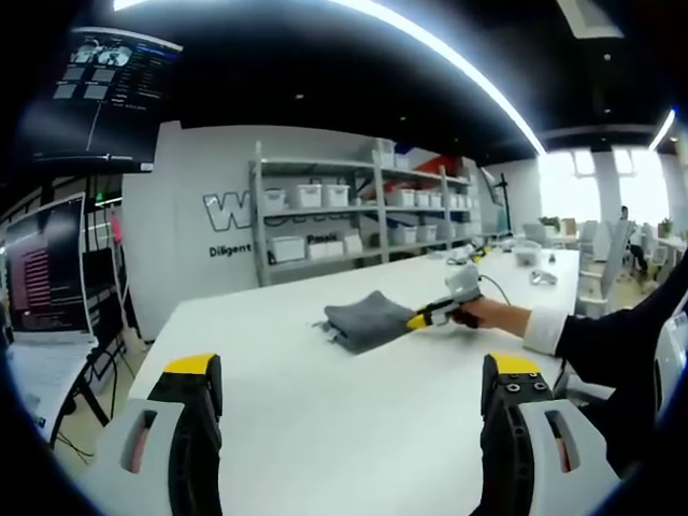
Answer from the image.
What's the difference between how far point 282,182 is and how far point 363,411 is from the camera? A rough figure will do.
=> Approx. 8 feet
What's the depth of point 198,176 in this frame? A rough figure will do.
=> Approx. 7 feet
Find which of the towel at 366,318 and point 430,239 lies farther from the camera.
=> Point 430,239
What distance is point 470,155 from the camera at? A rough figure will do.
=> Approx. 15 feet
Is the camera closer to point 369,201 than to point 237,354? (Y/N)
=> N
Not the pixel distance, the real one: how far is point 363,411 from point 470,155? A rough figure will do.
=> Approx. 19 feet
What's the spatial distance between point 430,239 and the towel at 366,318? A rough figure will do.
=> Approx. 11 feet
